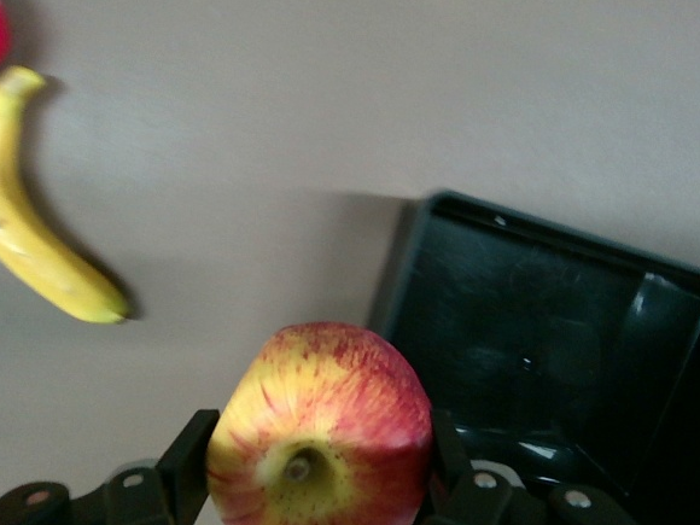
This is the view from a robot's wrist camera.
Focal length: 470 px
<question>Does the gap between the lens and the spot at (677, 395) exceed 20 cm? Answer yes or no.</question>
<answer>Yes.</answer>
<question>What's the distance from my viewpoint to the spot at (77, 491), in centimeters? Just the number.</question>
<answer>40.6</answer>
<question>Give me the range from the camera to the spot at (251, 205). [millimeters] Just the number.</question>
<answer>374</answer>
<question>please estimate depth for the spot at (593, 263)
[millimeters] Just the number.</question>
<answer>403</answer>
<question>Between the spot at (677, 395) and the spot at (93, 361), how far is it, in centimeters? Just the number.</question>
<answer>52.1</answer>
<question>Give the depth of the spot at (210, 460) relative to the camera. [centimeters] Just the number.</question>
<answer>13.2</answer>
